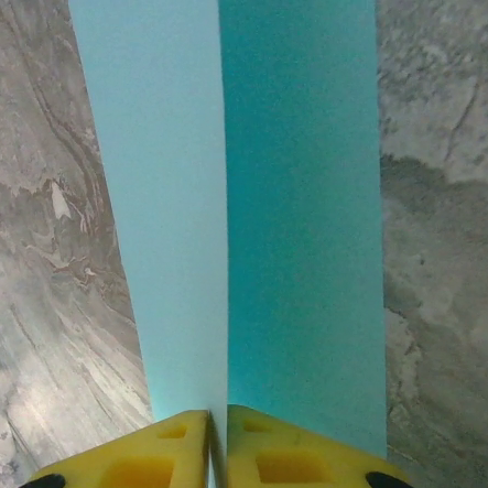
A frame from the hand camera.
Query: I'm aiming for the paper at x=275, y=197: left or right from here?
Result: right
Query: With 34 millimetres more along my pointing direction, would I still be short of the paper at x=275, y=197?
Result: nope
